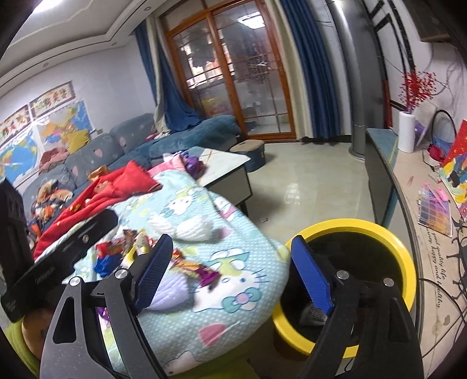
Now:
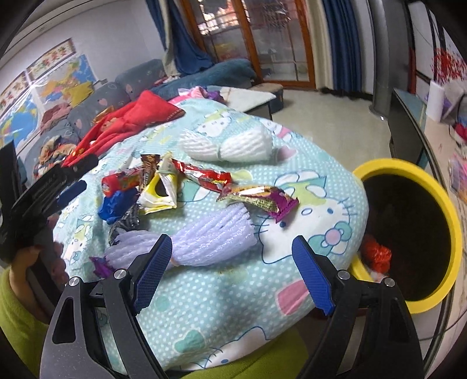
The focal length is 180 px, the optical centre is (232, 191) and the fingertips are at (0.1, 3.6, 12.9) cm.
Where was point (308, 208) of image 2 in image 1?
[227, 278]
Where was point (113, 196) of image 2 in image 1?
[104, 258]
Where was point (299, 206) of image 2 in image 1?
[221, 276]
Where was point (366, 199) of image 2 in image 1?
[285, 267]
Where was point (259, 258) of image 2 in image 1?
[190, 308]
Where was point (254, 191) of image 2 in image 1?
[190, 266]
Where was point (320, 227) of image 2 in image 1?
[233, 291]
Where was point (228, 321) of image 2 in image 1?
[169, 344]
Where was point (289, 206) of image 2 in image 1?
[210, 277]
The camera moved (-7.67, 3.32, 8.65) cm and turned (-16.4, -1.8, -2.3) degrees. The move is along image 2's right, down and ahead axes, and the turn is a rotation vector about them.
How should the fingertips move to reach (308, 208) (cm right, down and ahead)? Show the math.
Same point in image 1: (227, 278)
Lens distortion: too large to triangulate
Depth by eye ≈ 16.3 cm
Right of the camera ≈ 7.4 cm
Down from the camera ≈ 1.7 cm
From the fingertips = (right, down, depth) - fingertips = (7.4, 1.7, 16.3) - (0.1, 3.6, 12.9) = (7.3, -1.9, 3.4) cm
Between the fingers? no
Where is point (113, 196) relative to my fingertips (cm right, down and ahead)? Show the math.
Same point in image 1: (104, 258)
Lens distortion: too large to triangulate
Depth by eye ≈ 20.7 cm
Right of the camera ≈ -16.4 cm
Down from the camera ≈ 0.7 cm
From the fingertips = (right, down, depth) - fingertips = (-16.4, 0.7, 20.7) - (0.1, 3.6, 12.9) = (-16.5, -2.9, 7.8) cm
Between the fingers? no
